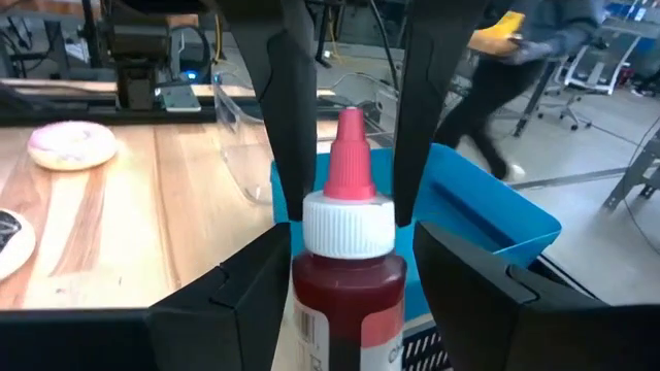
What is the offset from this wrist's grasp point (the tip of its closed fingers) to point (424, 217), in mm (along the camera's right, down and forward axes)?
(108, 25, 308)

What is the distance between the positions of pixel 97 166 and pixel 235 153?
0.535ft

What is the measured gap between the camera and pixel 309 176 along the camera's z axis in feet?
0.341

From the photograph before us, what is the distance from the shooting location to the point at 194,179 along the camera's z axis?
15.84 inches

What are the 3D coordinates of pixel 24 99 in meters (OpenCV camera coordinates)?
(-0.392, -0.107, 0.426)

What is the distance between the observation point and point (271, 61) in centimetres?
9.0

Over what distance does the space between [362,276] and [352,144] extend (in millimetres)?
36

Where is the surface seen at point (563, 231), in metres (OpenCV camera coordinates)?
(1.422, 0.294, 2.012)

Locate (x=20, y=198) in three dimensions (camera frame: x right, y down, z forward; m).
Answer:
(-0.303, 0.015, 0.325)

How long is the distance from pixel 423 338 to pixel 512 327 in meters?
0.181

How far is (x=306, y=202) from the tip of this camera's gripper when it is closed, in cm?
2.7

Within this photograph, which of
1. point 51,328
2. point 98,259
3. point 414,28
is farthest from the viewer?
point 98,259

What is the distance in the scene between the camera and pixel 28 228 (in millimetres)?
270

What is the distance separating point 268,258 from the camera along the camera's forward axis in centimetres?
7.8

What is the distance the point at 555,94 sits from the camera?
4093 millimetres

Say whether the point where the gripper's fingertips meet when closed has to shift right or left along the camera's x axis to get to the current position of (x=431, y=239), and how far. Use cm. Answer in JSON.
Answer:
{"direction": "right", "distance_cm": 1.8}

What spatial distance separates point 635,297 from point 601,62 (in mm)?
2819

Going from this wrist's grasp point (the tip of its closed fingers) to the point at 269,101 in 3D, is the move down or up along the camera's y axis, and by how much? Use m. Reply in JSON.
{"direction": "up", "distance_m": 0.041}

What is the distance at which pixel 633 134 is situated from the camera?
11.792 feet

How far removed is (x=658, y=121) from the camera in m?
4.206

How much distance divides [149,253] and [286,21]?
10.97 inches

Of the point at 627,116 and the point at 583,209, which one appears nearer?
the point at 583,209

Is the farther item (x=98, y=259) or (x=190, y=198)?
(x=190, y=198)

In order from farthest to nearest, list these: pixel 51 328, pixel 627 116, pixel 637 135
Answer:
pixel 627 116, pixel 637 135, pixel 51 328

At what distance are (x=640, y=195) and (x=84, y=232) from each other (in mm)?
3525

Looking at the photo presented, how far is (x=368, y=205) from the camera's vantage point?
0.291ft
